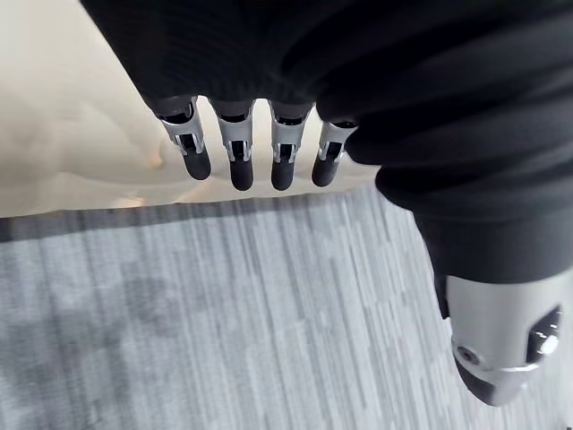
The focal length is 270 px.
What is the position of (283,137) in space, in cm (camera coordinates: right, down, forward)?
(-0.5, -4.7, 14.8)

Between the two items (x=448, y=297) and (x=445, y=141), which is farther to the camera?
(x=448, y=297)

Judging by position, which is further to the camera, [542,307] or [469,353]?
[469,353]

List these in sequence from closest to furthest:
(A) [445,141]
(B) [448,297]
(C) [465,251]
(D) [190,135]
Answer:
(A) [445,141]
(C) [465,251]
(B) [448,297]
(D) [190,135]

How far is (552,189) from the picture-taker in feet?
0.17

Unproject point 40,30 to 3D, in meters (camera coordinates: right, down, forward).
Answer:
(-0.157, -0.120, 0.165)

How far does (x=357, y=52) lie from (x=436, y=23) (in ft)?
0.04

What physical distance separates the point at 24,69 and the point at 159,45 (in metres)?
0.19

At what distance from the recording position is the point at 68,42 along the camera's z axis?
6.97 inches

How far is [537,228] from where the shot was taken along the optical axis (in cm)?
6.1

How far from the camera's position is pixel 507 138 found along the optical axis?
0.05 m

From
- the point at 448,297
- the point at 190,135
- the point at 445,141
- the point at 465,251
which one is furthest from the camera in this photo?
the point at 190,135

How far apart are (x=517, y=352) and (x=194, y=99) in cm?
14.9

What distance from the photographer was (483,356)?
9.6cm

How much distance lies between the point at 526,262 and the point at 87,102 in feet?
0.93

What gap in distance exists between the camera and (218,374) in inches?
27.66

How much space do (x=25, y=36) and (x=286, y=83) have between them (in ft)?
0.67

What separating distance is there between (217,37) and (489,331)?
0.354 ft

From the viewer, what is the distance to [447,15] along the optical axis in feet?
0.13

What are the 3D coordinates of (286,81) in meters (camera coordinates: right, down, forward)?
(-0.002, -0.034, 0.066)

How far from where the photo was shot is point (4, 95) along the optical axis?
178 mm

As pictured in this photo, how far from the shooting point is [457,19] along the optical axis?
40mm

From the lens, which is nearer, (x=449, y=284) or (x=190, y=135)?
(x=449, y=284)
